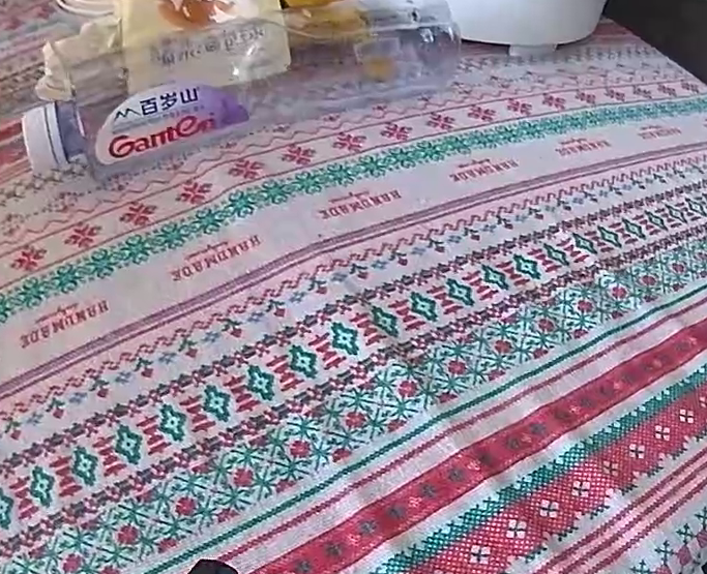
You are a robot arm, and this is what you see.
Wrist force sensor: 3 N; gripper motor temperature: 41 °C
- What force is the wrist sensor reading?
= 3 N
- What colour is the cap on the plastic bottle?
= The bottle's cap is white.
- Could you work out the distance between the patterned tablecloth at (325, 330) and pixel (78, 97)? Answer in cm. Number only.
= 16
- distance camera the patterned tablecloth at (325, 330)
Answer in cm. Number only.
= 25
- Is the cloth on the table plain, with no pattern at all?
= No, the cloth is covered in decorative patterned bands.
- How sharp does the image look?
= Slightly soft and grainy
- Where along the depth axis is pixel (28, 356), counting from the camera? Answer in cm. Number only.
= 24
